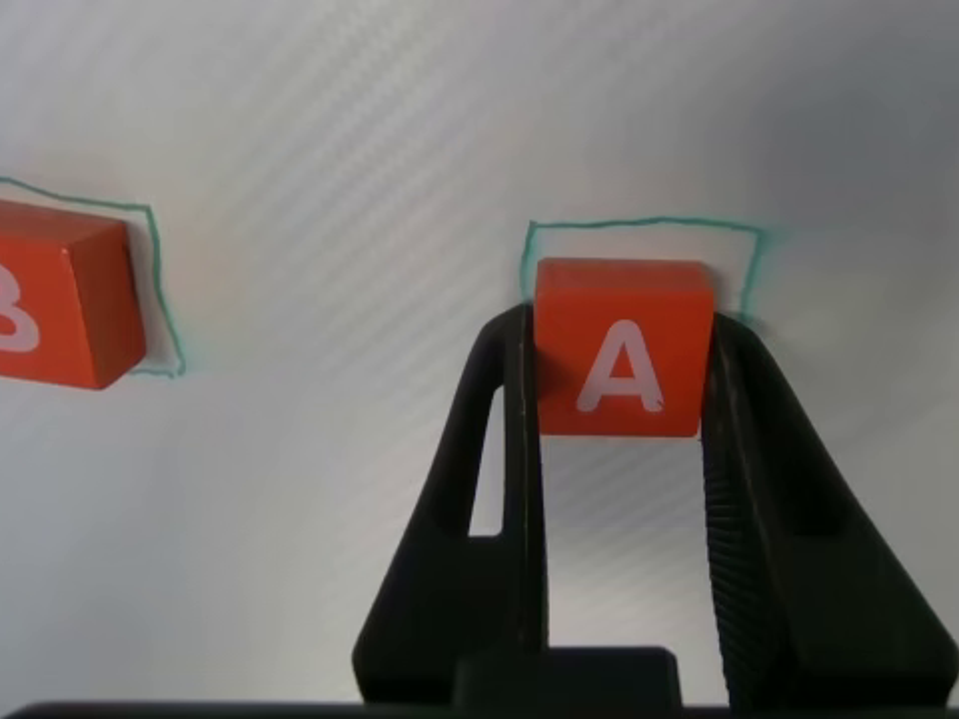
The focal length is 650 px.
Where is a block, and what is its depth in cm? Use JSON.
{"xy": [34, 302], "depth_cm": 11.1}
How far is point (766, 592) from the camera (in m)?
0.074
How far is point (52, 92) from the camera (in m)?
0.107
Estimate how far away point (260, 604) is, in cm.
16.3
